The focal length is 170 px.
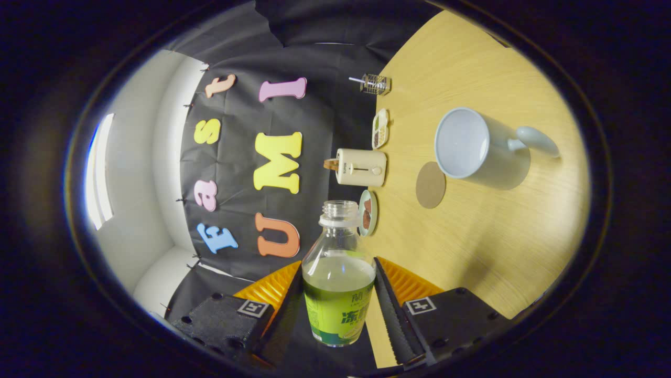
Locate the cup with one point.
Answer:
(472, 144)

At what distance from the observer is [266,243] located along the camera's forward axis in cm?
90.3

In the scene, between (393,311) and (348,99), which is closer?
(393,311)

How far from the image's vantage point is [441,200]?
255 millimetres

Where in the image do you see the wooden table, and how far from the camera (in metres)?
(472, 236), 0.164 metres

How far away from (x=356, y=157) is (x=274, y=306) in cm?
49.7

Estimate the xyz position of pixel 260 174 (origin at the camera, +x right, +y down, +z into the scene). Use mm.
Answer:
(-428, -113, 829)

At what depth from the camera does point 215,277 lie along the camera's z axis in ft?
2.603

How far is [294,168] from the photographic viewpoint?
82.3 cm

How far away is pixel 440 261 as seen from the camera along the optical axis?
0.219 meters

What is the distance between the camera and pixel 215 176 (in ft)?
2.712

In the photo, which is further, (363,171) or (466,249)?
(363,171)

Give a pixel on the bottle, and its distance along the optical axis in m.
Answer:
(338, 273), 0.103 m

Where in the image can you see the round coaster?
[430,185]

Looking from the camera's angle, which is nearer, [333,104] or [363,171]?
[363,171]

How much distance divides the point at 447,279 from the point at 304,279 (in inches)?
8.33

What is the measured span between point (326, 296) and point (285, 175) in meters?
0.803

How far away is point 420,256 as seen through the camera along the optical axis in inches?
11.18

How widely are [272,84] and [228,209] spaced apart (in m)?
0.892

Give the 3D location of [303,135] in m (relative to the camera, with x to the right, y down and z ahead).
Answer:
(-0.183, -0.330, 0.791)

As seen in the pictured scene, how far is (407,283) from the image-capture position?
90 millimetres
